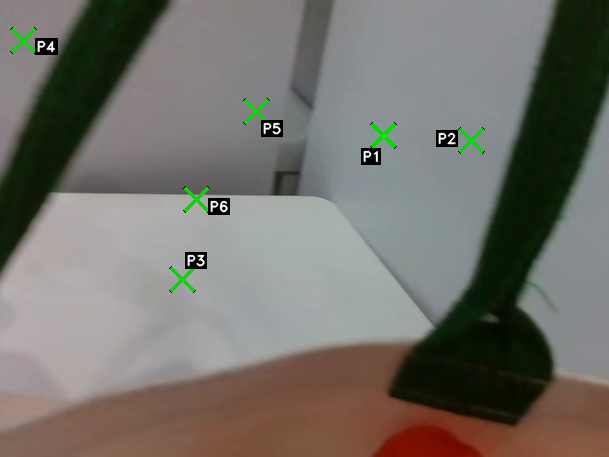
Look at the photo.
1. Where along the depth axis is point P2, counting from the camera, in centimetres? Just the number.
53.7
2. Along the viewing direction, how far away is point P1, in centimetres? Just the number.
69.6
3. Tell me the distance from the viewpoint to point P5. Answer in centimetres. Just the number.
82.7
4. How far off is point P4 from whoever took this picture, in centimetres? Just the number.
65.1
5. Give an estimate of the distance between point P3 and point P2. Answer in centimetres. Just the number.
30.6
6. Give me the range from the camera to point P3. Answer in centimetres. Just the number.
56.4
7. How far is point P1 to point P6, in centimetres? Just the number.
24.6
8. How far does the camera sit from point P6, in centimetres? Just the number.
72.8
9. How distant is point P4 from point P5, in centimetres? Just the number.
30.4
